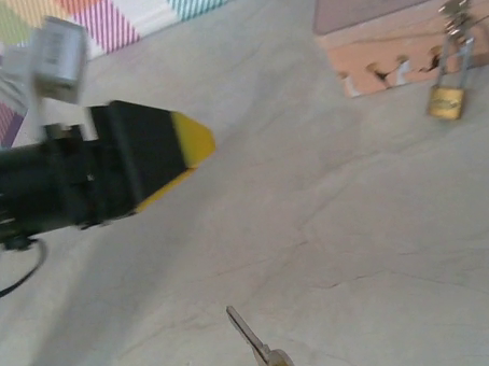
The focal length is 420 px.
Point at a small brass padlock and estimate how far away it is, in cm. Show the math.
Location: (446, 104)
Edge pixels: (440, 57), (469, 60)
Size in the image = sqrt((469 - 440)^2 + (60 - 57)^2) = 29 px
Physical size ≈ 2.6 cm
Depth = focal length * physical size / size in the image = 420 * 2.6 / 29 = 37.7 cm
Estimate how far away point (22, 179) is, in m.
0.25
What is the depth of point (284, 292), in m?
0.39
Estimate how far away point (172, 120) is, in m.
0.25
